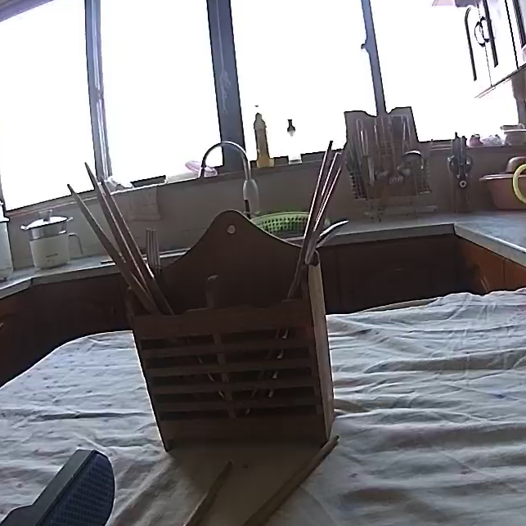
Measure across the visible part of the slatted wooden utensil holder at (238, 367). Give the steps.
Physical size ≈ 19.0 cm
Edges: (217, 217), (240, 441)
Size in the image = √((240 - 217)² + (441 - 217)²) = 225 px
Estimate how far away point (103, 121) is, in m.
2.148
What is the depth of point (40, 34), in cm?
204.9
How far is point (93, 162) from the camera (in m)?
2.190
